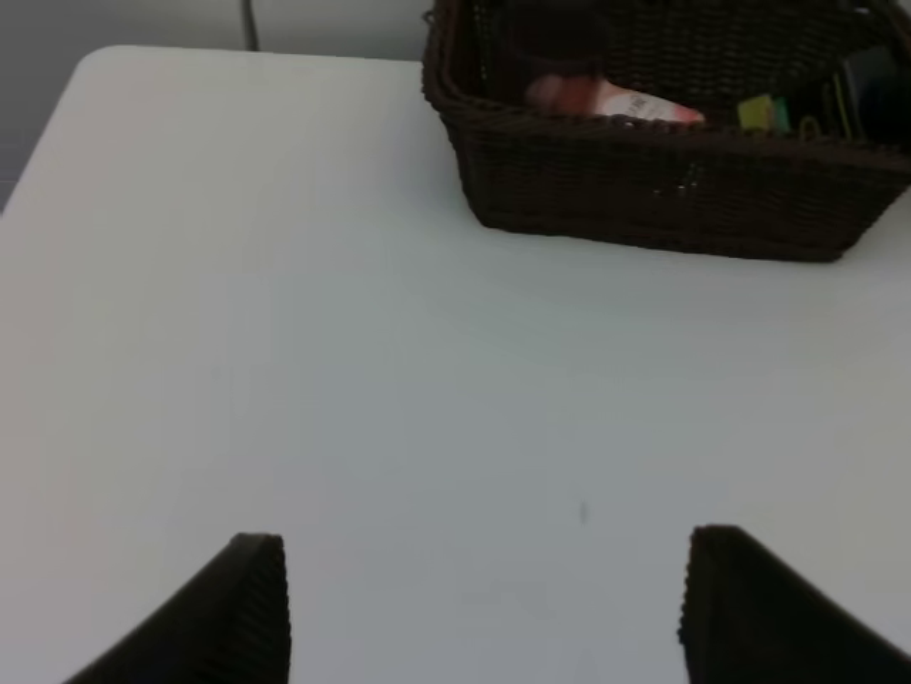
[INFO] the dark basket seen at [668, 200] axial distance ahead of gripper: 39 cm
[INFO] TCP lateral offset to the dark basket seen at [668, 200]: 12 cm right
